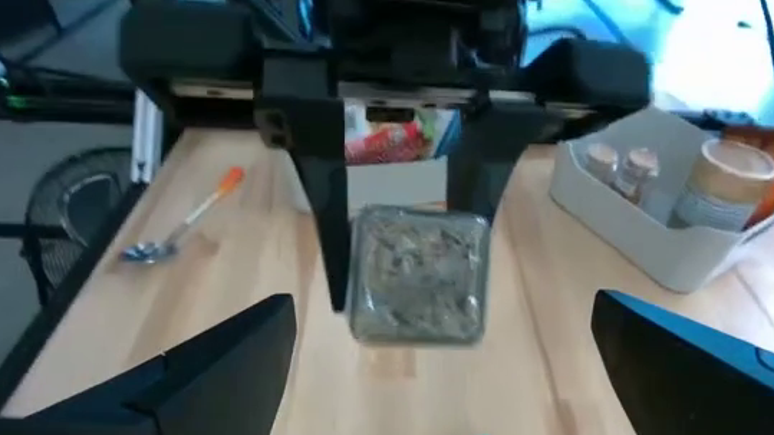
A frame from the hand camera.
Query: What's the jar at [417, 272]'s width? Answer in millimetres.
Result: 42 millimetres
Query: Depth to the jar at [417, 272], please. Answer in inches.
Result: 5.6 inches
